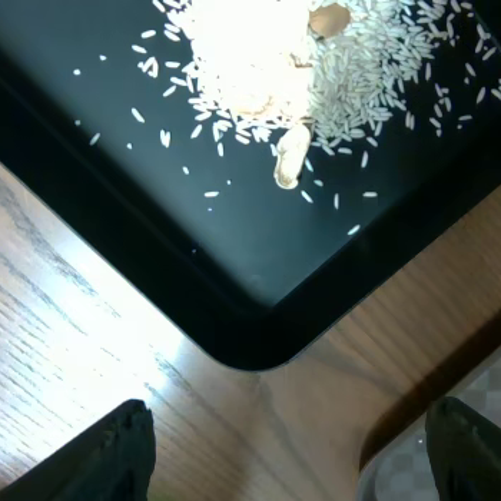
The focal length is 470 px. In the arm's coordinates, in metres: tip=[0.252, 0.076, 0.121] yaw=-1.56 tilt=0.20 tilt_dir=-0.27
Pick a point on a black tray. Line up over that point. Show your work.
Black tray: at (252, 269)
Where the gripper would land: (270, 258)
Error right in the image ≈ -0.009 m
Error up in the image ≈ -0.006 m
Image right, in the arm's axes = (cos(yaw), sin(yaw)) = (cos(-1.56), sin(-1.56)) = (0.011, -1.000)
Image up, in the arm's axes = (-sin(yaw), cos(yaw)) = (1.000, 0.011)
Move = error right × image right + error up × image up = -0.009 × (0.011, -1.000) + (-0.006) × (1.000, 0.011) = (-0.006, 0.009) m
Target = tip + move = (0.252, 0.076) + (-0.006, 0.009) = (0.246, 0.085) m
Length of the move = √((-0.006)² + 0.009²) = 0.011 m
Lined up to begin with (within 0.02 m)? 0.011 < 0.02, so yes
